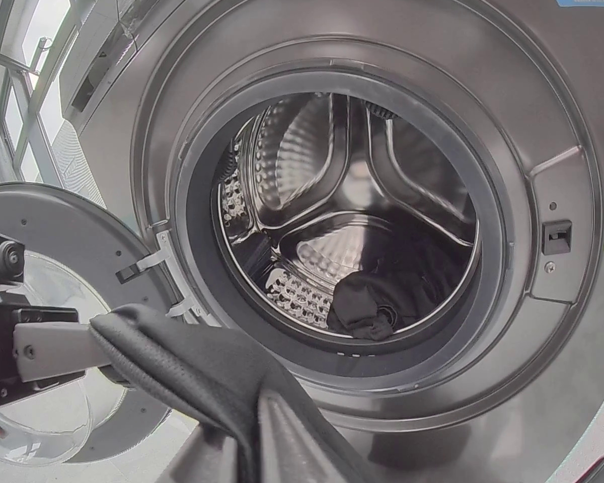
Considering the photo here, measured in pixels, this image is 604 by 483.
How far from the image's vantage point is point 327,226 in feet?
1.765

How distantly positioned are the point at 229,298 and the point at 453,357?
0.866ft

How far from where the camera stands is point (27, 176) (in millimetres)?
2035

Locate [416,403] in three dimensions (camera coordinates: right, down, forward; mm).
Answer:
(131, 171, 250)

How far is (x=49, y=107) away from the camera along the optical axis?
146.0 centimetres

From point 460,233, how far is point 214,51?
461mm

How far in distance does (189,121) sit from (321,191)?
31.7cm

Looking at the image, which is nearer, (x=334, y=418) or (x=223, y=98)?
(x=223, y=98)

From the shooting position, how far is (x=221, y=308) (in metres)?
0.314

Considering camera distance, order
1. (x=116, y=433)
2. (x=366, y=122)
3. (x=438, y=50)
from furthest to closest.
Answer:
(x=366, y=122) > (x=116, y=433) > (x=438, y=50)

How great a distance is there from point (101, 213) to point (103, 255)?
5.4 centimetres

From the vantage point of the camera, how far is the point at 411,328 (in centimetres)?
29.5

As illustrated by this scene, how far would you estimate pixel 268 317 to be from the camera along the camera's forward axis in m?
0.362

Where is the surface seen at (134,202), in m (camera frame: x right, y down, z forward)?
(-0.212, -0.054, 0.289)

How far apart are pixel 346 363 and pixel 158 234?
29.0 centimetres

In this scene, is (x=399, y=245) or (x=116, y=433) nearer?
(x=116, y=433)

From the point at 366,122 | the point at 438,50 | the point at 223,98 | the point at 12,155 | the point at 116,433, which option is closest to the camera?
the point at 438,50

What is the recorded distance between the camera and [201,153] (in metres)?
0.222

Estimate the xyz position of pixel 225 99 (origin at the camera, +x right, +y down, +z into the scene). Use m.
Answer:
(-0.058, -0.117, 0.192)

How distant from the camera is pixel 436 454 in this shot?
0.260m

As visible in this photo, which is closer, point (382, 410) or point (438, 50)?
point (438, 50)

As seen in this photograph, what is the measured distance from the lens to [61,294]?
0.215 m

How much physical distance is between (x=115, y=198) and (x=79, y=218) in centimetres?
8.2
